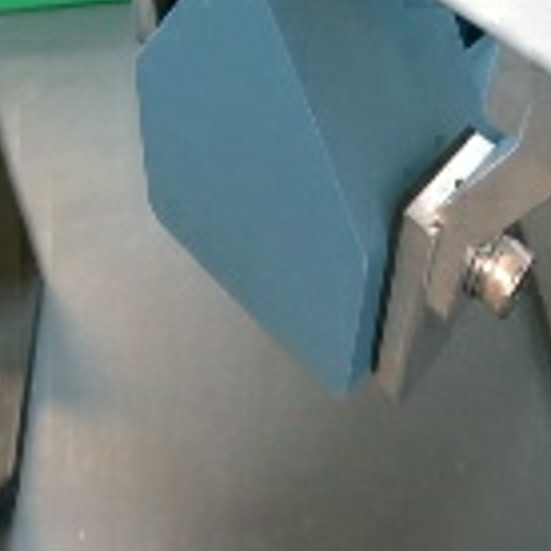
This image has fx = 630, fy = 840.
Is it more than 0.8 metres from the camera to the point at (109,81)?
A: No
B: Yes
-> A: No
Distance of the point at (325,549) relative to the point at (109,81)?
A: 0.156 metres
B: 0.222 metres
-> B: 0.222 metres
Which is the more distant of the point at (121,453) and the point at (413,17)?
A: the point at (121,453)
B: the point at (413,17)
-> A: the point at (121,453)
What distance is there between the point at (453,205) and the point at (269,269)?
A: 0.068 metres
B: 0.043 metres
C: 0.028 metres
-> B: 0.043 metres
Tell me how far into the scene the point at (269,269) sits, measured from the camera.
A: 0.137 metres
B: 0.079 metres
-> A: 0.137 metres
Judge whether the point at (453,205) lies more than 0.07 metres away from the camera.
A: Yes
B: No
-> A: Yes
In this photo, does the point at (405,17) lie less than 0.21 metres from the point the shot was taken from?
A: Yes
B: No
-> A: Yes
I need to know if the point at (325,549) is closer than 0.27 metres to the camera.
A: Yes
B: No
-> A: Yes
